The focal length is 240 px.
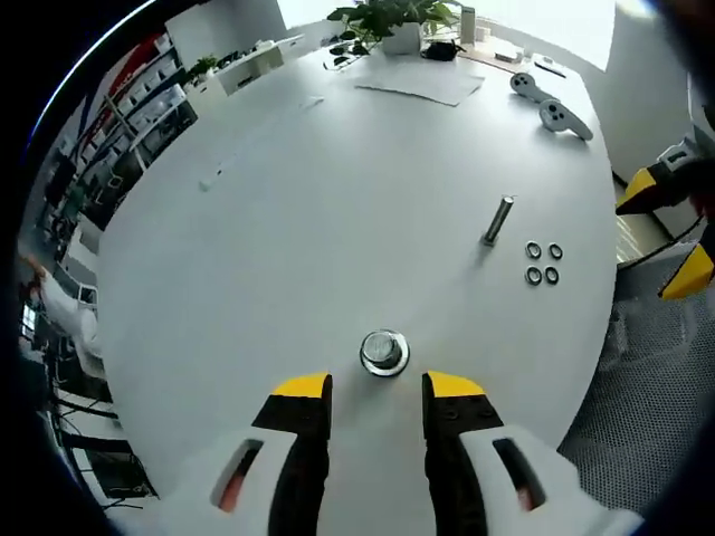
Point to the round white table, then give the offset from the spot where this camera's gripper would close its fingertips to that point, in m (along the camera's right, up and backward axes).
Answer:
[279, 223], offset (-0.106, 0.106, -0.130)

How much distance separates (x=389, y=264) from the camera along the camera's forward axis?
0.710 feet

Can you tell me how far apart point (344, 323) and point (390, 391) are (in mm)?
69

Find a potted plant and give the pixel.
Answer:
(391,22)

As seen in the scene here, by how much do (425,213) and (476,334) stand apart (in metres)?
0.129

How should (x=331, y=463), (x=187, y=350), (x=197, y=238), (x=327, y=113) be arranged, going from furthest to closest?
(x=327, y=113) → (x=197, y=238) → (x=187, y=350) → (x=331, y=463)

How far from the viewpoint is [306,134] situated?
13.09 inches

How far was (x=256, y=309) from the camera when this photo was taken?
0.702 ft

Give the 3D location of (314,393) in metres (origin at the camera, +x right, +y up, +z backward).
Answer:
(-0.023, -0.048, -0.083)

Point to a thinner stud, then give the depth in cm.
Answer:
(497, 220), 18.0 cm

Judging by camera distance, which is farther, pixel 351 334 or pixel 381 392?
pixel 351 334

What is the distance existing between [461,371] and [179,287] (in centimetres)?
34.8

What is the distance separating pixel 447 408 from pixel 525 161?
33.3cm

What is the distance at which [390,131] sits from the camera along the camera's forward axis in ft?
1.003

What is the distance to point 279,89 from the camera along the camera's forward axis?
488mm

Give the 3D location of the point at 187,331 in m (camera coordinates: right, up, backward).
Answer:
(-0.225, -0.072, -0.213)

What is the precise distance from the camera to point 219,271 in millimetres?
240

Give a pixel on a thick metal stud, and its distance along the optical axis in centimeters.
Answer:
(383,352), 12.1 centimeters

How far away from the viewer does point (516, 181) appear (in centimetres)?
24.2

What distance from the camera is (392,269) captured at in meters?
0.214

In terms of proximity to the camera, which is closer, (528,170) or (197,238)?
(528,170)
